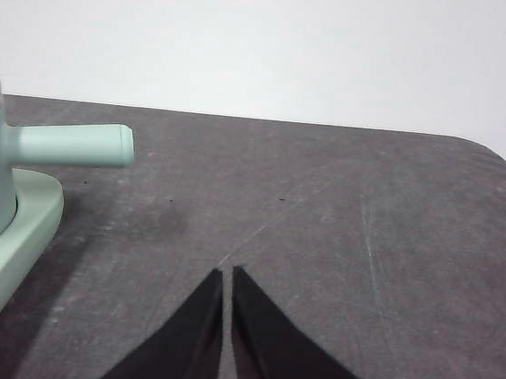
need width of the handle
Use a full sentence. Edge to edge, the handle spans 2.7 centimeters.
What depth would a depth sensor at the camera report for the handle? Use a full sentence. The handle sits 28.1 centimeters from the camera.
